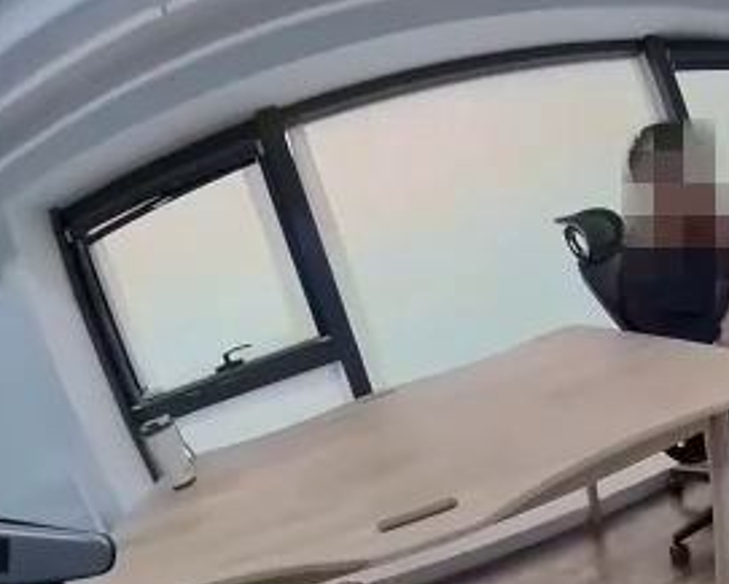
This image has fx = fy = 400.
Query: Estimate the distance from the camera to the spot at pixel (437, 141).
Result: about 153.1 cm
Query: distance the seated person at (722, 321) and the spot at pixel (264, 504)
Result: about 106.3 cm
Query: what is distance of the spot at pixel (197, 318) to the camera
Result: about 149.9 cm
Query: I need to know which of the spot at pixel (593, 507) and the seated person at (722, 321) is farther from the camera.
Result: the spot at pixel (593, 507)
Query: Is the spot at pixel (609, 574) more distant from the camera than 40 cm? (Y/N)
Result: Y
